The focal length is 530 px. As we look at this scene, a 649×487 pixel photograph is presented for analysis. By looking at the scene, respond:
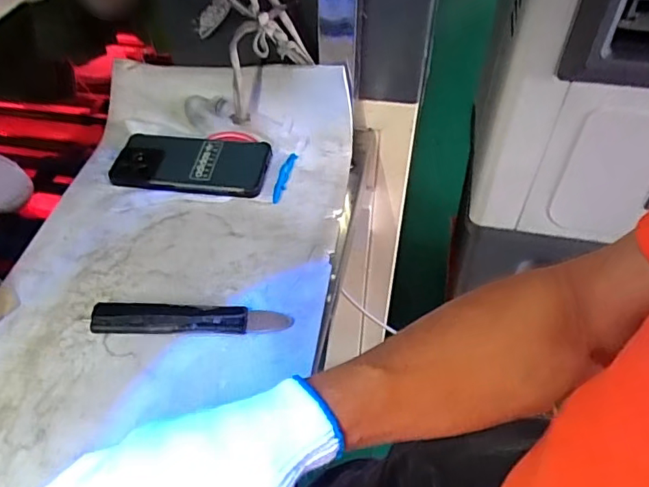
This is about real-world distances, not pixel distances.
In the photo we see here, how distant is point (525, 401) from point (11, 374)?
39.2cm

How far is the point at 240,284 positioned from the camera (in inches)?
19.12

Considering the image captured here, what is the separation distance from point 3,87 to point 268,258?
0.506 meters

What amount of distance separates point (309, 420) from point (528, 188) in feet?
1.986

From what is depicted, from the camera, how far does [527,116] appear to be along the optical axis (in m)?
0.711

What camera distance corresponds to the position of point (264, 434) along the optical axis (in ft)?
1.007

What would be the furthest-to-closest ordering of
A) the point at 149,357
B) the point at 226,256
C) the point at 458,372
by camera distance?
the point at 226,256 > the point at 149,357 > the point at 458,372

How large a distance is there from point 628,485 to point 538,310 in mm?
132

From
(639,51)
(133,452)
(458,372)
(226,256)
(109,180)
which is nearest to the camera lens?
(133,452)

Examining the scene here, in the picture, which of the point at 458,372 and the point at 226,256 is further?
the point at 226,256

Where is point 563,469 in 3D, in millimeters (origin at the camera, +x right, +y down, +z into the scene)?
(134, 127, 308)

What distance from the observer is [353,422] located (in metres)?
0.318

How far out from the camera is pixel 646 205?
2.545 ft

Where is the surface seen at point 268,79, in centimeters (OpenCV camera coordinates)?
(-6.5, -18.6, 60.7)

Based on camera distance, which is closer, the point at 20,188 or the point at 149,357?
the point at 149,357

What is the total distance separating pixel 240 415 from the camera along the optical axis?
1.033ft

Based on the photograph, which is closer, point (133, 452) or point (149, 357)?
point (133, 452)

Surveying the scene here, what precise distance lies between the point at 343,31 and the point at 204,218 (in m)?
0.416

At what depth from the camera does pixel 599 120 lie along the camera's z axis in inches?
27.34

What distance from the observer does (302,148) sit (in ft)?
1.953

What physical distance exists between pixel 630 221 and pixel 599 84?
24.9 cm

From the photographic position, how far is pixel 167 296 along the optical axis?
469mm

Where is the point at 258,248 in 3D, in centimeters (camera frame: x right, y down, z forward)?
(-6.4, 0.5, 51.6)
